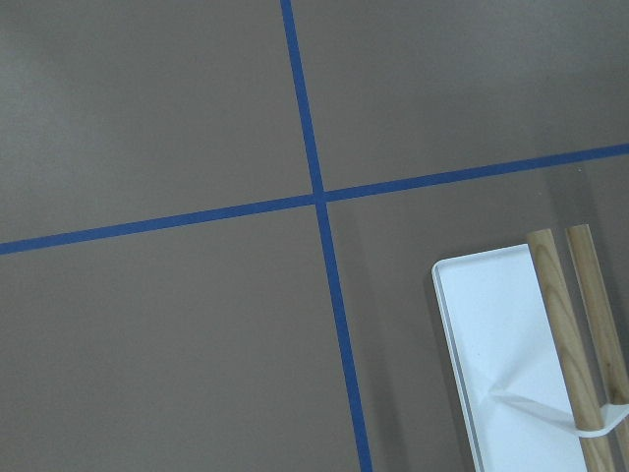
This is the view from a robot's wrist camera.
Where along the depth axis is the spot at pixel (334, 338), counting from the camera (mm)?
It's 395 millimeters away.
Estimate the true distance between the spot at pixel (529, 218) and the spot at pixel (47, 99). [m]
approx 0.458 meters
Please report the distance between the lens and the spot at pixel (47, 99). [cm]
Around 42.6 centimeters.
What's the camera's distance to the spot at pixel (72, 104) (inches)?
16.7 inches.
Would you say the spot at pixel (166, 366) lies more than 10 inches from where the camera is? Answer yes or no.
Yes
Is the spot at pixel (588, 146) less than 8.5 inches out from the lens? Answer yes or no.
No
